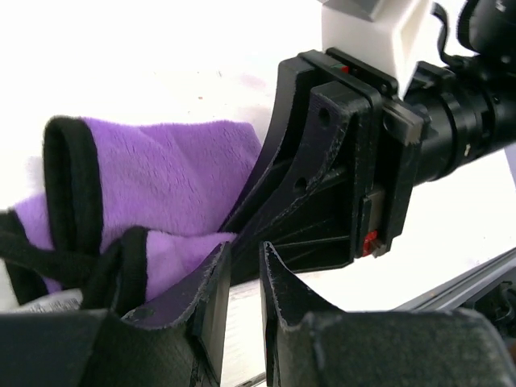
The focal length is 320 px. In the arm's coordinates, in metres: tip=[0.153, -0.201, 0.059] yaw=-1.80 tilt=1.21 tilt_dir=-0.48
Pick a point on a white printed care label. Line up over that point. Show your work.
White printed care label: at (67, 300)
Going straight down, the gripper lands at: (234, 250)
Gap right in the picture ≈ -0.067 m
Gap up in the picture ≈ -0.024 m
Picture right, in the arm's axes = (cos(yaw), sin(yaw)) = (cos(-1.80), sin(-1.80)) = (-0.227, -0.974)
Picture up, in the arm's axes = (-sin(yaw), cos(yaw)) = (0.974, -0.227)
Move = gap right × picture right + gap up × picture up = -0.067 × (-0.227, -0.974) + (-0.024) × (0.974, -0.227) = (-0.008, 0.071) m
New position = tip + move = (0.153, -0.201) + (-0.008, 0.071) = (0.145, -0.130) m
Length of the move = √((-0.008)² + 0.071²) = 0.071 m
Lined up to begin with (within 0.02 m)? 0.071 ≥ 0.02, so no
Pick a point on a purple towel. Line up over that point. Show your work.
Purple towel: at (149, 193)
Going straight down, the gripper lands at: (234, 250)
Gap right in the picture ≈ -0.040 m
Gap up in the picture ≈ 0.027 m
Picture right, in the arm's axes = (cos(yaw), sin(yaw)) = (cos(-1.80), sin(-1.80)) = (-0.227, -0.974)
Picture up, in the arm's axes = (-sin(yaw), cos(yaw)) = (0.974, -0.227)
Move = gap right × picture right + gap up × picture up = -0.040 × (-0.227, -0.974) + 0.027 × (0.974, -0.227) = (0.035, 0.033) m
New position = tip + move = (0.153, -0.201) + (0.035, 0.033) = (0.188, -0.168) m
Length of the move = √(0.035² + 0.033²) = 0.048 m
Lined up to begin with (within 0.02 m)? 0.048 ≥ 0.02, so no
